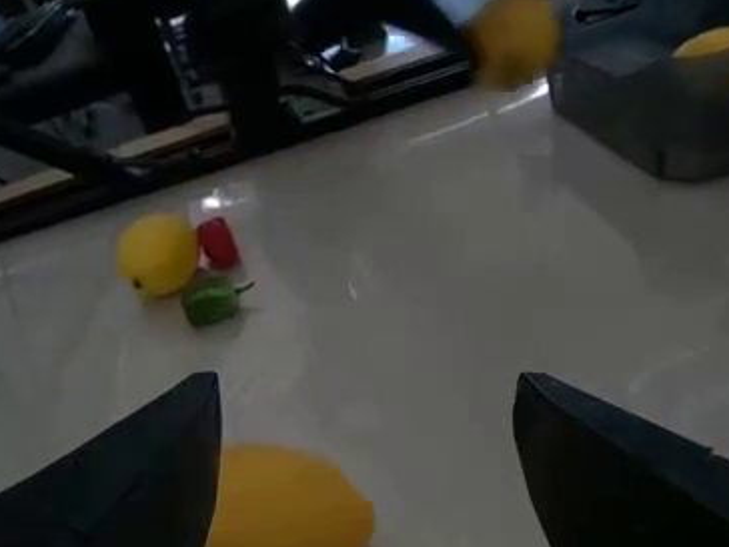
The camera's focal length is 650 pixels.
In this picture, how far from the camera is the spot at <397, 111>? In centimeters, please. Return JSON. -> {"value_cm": 59.5}
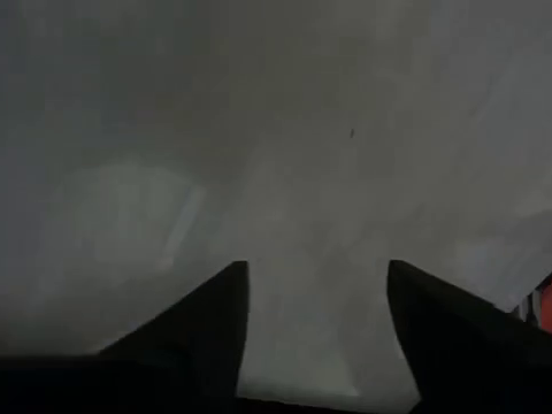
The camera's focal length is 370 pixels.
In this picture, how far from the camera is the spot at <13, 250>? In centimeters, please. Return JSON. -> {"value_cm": 14.4}
